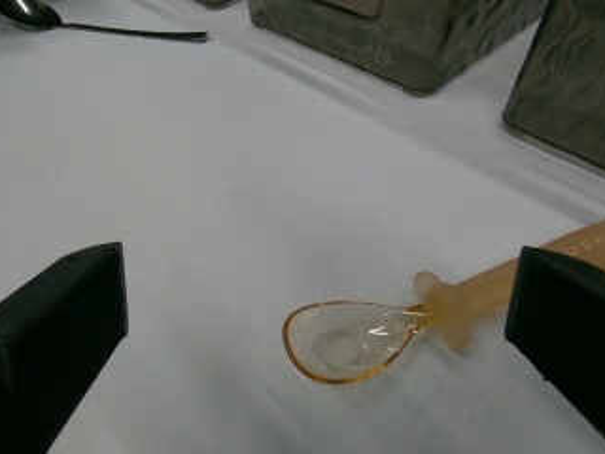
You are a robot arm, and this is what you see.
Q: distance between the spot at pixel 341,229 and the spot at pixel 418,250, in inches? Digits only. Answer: 1.2
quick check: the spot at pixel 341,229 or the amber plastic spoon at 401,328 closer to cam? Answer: amber plastic spoon at 401,328
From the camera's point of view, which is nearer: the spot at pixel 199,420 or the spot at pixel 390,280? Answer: spot at pixel 199,420
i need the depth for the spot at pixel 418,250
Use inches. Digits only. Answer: 6.2
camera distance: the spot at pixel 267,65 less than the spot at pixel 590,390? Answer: no
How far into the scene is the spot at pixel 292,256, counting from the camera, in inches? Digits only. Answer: 6.3
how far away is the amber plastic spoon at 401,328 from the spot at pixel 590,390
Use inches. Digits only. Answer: 2.5
